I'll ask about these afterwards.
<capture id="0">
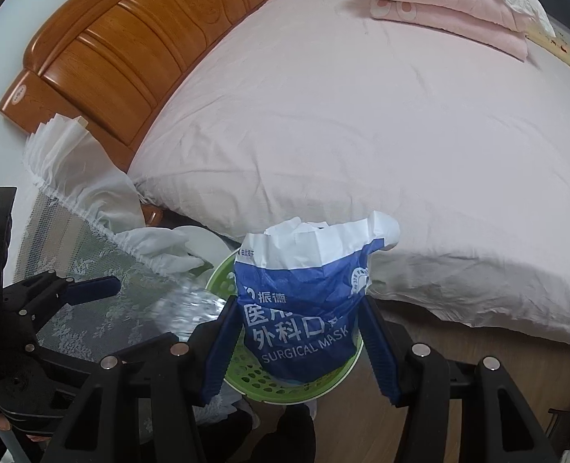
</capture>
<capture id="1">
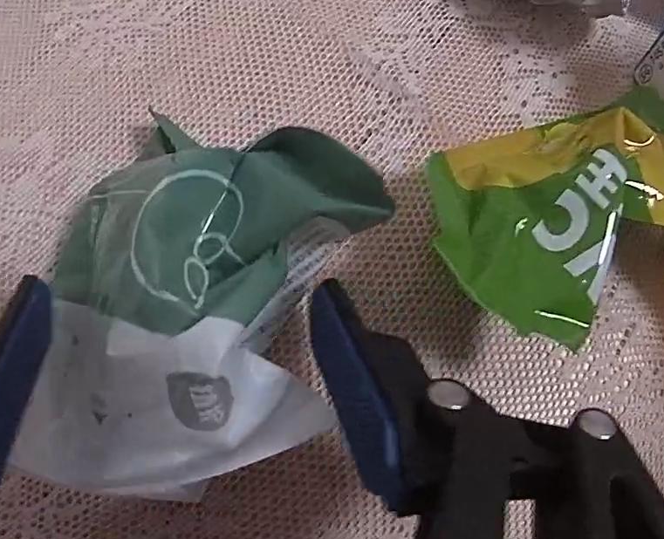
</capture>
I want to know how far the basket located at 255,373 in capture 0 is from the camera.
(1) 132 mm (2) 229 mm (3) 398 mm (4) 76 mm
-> (3) 398 mm
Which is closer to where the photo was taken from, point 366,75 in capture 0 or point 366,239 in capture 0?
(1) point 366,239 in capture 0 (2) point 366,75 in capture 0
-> (1) point 366,239 in capture 0
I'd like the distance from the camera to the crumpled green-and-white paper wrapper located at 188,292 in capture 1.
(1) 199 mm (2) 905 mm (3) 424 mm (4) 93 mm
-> (4) 93 mm
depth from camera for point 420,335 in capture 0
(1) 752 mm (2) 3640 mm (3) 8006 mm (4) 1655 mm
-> (1) 752 mm
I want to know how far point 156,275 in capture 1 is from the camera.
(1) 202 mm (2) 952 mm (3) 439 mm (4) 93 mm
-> (4) 93 mm
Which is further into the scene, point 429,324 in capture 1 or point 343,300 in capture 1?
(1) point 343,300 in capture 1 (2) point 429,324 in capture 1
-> (2) point 429,324 in capture 1
